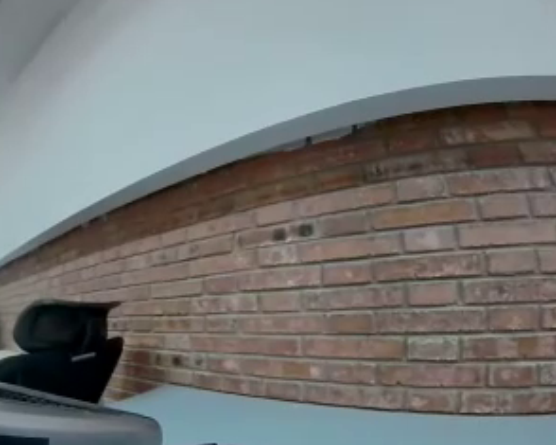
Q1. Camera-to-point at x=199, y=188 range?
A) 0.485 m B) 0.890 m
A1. B) 0.890 m

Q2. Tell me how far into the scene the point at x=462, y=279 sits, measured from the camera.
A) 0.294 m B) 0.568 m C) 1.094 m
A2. B) 0.568 m

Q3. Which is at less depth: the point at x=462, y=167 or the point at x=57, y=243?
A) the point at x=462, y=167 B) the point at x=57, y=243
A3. A) the point at x=462, y=167

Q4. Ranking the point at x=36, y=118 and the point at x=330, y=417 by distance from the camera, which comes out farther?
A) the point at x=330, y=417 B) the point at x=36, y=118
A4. B) the point at x=36, y=118

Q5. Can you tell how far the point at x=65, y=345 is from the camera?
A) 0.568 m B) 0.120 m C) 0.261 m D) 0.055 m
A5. A) 0.568 m

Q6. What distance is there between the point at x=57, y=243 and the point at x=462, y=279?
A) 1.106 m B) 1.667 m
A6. B) 1.667 m

